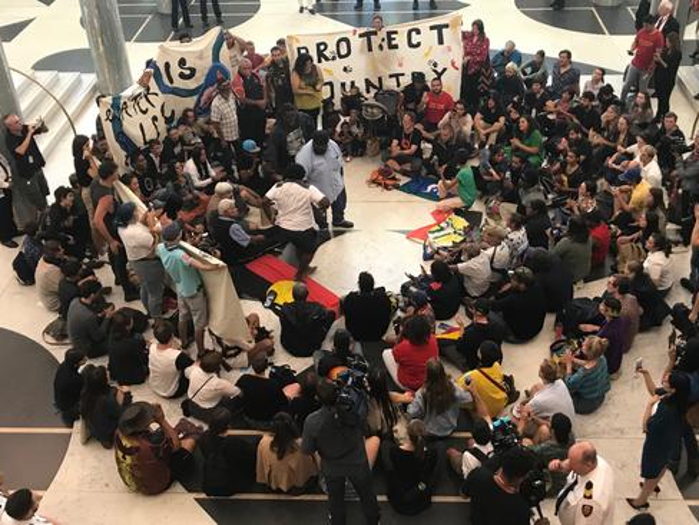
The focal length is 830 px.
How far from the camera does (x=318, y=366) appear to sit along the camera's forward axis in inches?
316

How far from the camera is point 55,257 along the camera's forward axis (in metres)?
9.74

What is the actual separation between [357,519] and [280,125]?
6.25 metres

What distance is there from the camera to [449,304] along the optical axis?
953 centimetres

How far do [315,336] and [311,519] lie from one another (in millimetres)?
2227

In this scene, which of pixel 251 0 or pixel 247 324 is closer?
pixel 247 324

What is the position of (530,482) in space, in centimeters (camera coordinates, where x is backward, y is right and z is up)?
(-639, 142, -172)

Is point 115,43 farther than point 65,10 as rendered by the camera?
No

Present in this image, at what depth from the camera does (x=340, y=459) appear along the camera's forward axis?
673cm

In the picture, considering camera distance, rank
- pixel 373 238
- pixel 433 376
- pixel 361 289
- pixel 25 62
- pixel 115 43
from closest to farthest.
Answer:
pixel 433 376 → pixel 361 289 → pixel 373 238 → pixel 115 43 → pixel 25 62

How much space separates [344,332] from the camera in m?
8.17

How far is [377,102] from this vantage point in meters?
13.1

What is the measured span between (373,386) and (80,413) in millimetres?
3013

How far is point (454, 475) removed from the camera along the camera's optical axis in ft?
25.6

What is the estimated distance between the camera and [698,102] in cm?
1439

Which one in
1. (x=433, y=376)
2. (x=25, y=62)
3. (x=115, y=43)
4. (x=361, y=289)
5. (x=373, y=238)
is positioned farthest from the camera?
(x=25, y=62)

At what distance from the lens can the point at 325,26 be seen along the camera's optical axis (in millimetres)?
18431

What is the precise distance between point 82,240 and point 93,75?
21.5 ft

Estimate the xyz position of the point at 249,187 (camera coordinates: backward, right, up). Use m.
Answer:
(-12.24, -1.46, 1.11)

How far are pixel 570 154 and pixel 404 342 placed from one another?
4491 mm

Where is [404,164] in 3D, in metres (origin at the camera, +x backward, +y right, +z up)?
(-12.87, 0.86, 1.53)

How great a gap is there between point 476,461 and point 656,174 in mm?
5240

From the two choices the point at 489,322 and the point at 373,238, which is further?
the point at 373,238
